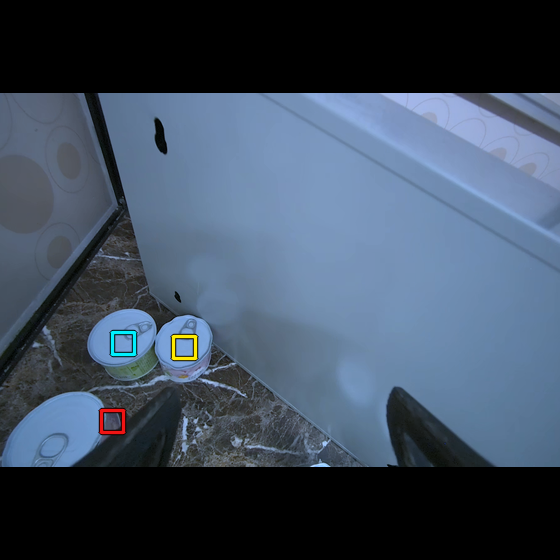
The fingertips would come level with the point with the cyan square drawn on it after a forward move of 6.0 inches.
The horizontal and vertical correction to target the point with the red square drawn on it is 7.9 inches left and 6.4 inches down.
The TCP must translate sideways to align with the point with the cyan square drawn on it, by 8.2 inches left.
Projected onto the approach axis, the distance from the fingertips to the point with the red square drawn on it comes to 3.6 inches.
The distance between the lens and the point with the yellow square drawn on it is 11.6 inches.
